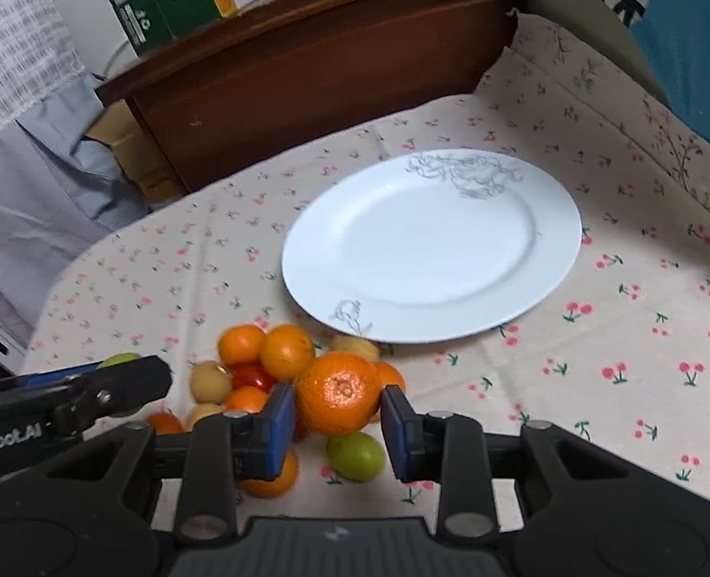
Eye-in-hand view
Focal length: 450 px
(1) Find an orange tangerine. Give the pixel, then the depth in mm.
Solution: [338, 394], 142 millimetres
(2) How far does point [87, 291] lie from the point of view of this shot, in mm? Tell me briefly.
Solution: Measured from the camera, point [87, 291] is 423 millimetres away.
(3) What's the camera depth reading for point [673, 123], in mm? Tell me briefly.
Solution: The range from the camera to point [673, 123] is 204 millimetres.
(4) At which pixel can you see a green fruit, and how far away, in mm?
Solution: [353, 456], 198 millimetres
